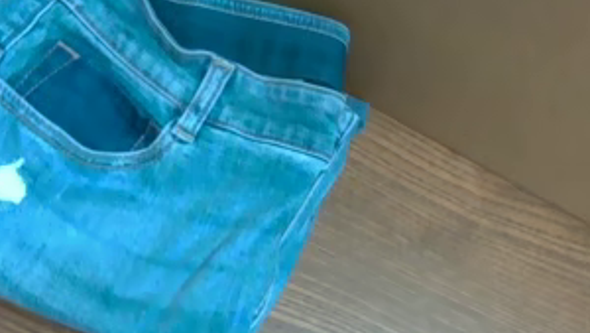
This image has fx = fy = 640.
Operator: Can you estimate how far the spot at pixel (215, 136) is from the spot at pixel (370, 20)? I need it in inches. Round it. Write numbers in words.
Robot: five inches
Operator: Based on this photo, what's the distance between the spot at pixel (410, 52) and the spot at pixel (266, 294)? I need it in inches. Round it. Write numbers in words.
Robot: seven inches
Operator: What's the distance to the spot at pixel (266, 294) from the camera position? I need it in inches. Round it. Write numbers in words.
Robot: fourteen inches
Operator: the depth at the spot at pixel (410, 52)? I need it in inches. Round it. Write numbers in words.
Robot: sixteen inches
